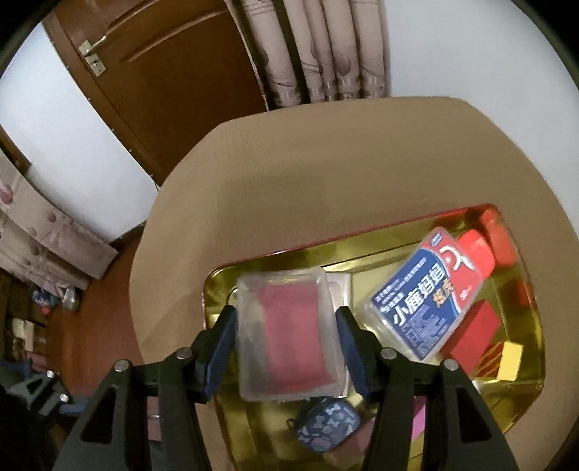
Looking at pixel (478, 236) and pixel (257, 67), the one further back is pixel (257, 67).
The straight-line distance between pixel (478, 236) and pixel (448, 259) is 5 cm.
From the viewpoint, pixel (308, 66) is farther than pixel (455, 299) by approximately 38 cm.
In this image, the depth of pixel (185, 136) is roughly 84 cm.
